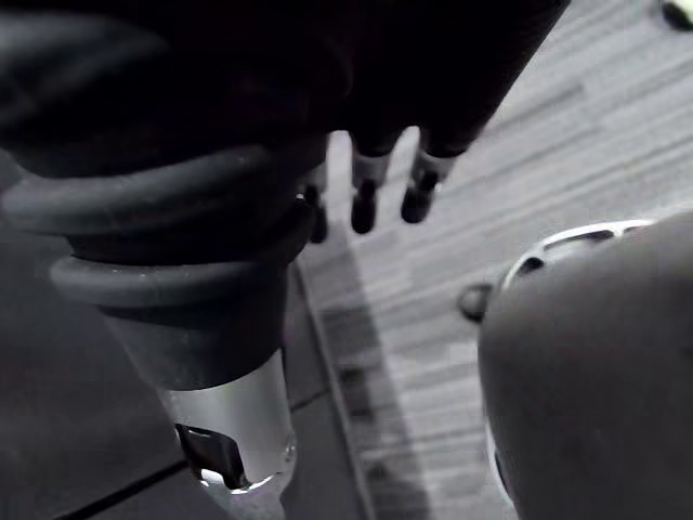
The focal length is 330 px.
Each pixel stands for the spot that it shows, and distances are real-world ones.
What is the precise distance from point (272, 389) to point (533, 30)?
101 millimetres

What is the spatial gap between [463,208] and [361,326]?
0.302m

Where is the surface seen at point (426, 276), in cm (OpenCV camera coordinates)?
(16.7, 0.9, 61.9)

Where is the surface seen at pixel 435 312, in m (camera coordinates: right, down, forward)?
(0.183, 0.075, 0.609)

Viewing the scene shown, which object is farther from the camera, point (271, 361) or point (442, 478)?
point (442, 478)

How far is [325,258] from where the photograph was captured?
72.0 centimetres

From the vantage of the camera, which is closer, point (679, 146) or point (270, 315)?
point (270, 315)

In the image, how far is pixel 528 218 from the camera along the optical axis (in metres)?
0.547

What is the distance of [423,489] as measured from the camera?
60.6 centimetres

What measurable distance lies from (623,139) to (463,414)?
509 millimetres

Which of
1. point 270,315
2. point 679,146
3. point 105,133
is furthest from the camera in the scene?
point 679,146

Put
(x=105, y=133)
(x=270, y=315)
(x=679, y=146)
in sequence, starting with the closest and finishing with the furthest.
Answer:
(x=105, y=133), (x=270, y=315), (x=679, y=146)

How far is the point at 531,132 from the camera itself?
0.554m

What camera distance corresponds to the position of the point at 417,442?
61.6cm

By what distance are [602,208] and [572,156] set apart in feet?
0.313

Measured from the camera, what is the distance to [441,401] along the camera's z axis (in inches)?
23.63

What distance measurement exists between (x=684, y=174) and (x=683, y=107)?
0.323 ft

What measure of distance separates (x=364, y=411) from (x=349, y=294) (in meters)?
0.238

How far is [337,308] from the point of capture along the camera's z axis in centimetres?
70.0

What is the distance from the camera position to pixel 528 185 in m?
0.550

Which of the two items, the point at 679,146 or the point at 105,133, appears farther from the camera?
the point at 679,146

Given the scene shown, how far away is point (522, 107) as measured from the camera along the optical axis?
0.563m

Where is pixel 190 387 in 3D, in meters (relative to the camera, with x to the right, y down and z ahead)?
(-0.031, 0.024, 0.068)
